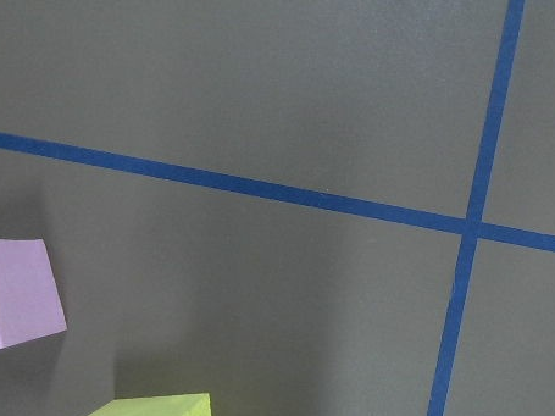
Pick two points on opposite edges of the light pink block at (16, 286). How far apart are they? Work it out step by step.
Physical size ≈ 6.3 cm
Edges: (16, 240), (16, 343)
Size in pixels = 343 - 240 = 103 px
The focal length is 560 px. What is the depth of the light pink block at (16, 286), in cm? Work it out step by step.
Distance = focal length × physical size / size in pixels = 560 × 6.3 / 103 = 34.3 cm
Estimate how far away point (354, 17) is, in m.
0.36
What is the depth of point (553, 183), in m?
0.36
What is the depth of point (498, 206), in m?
0.36
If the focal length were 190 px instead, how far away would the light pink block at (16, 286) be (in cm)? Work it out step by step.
Distance = focal length × physical size / size in pixels = 190 × 6.3 / 103 = 11.6 cm
